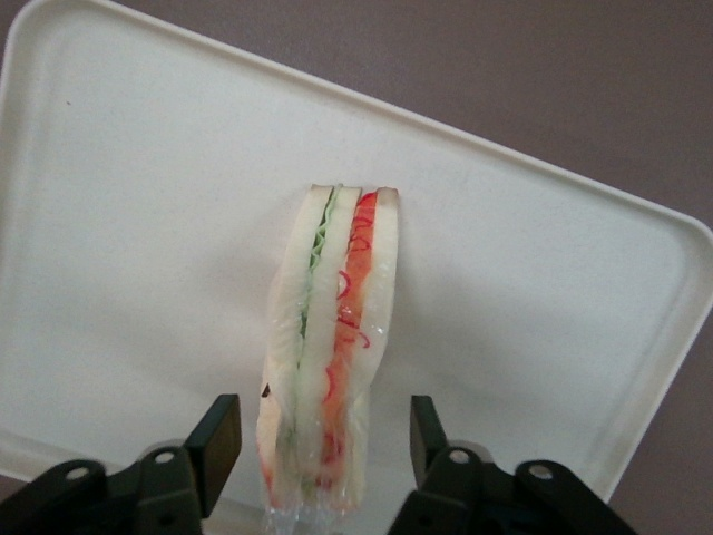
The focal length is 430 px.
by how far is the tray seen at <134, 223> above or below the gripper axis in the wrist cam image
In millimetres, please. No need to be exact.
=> 67 millimetres up.
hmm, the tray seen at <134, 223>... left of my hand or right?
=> Left.
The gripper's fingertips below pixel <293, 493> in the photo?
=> No.
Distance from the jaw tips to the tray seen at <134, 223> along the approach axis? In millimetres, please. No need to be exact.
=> 79 millimetres.
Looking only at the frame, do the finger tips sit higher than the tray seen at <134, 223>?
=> No.
